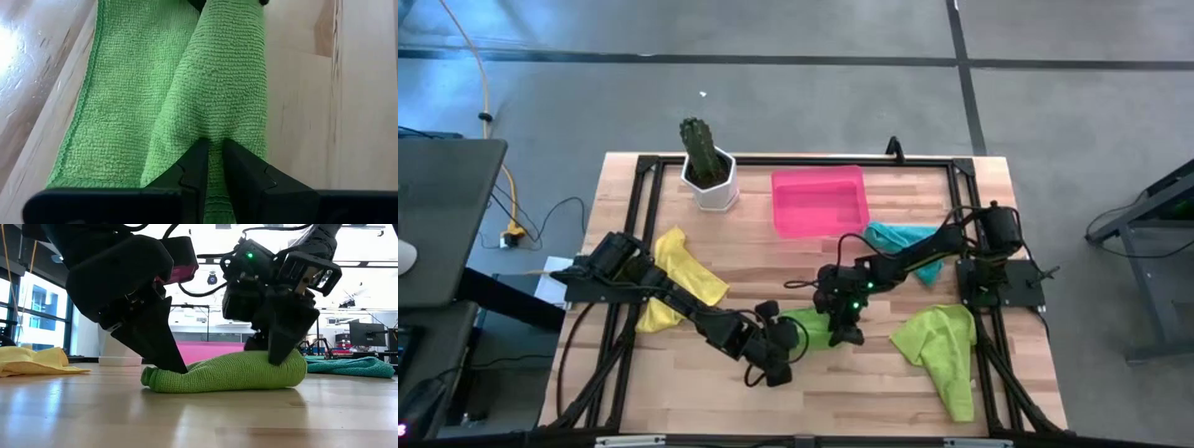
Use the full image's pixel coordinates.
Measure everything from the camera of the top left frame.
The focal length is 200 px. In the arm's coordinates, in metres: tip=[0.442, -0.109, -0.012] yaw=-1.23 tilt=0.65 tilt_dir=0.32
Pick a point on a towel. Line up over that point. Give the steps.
Towel: at (118, 106)
Where the gripper would land: (217, 151)
Gap right in the image: about -0.060 m
Gap up in the image: about 0.028 m
Image right, in the arm's axes = (cos(yaw), sin(yaw)) = (cos(-1.23), sin(-1.23)) = (0.334, -0.942)
Image up, in the arm's axes = (-sin(yaw), cos(yaw)) = (0.942, 0.334)
Move = gap right * image right + gap up * image up = -0.060 * (0.334, -0.942) + 0.028 * (0.942, 0.334) = (0.006, 0.066) m
New position = tip + move = (0.442, -0.109) + (0.006, 0.066) = (0.448, -0.043) m
Length of the move = sqrt(0.006^2 + 0.066^2) = 0.066 m
Lined up to begin with (within 0.02 m)? 0.066 >= 0.02, so no
